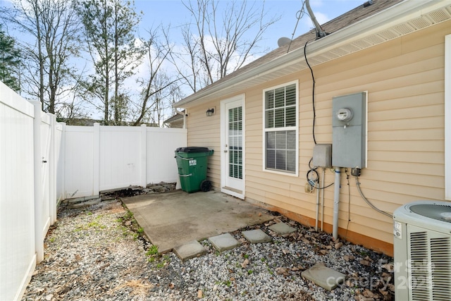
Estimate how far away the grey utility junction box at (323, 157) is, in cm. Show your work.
Edges: (321, 143), (321, 167)
True size ~ 33.0 cm
Size in pixels = 167 - 143 = 24 px
Focal length ~ 210 px
Distance from the camera = focal length * true size / size in pixels = 210 * 33.0 / 24 = 288.8 cm
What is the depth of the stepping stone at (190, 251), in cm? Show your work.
Edges: (176, 255), (202, 245)
True size ~ 33.2 cm
Size in pixels = sqrt((202 - 176)**2 + (255 - 245)**2) = 28 px
Distance from the camera = focal length * true size / size in pixels = 210 * 33.2 / 28 = 249.0 cm
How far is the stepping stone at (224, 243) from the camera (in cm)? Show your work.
Edges: (208, 238), (239, 244)
True size ~ 40.8 cm
Size in pixels = sqrt((239 - 208)**2 + (244 - 238)**2) = 32 px
Distance from the camera = focal length * true size / size in pixels = 210 * 40.8 / 32 = 267.8 cm
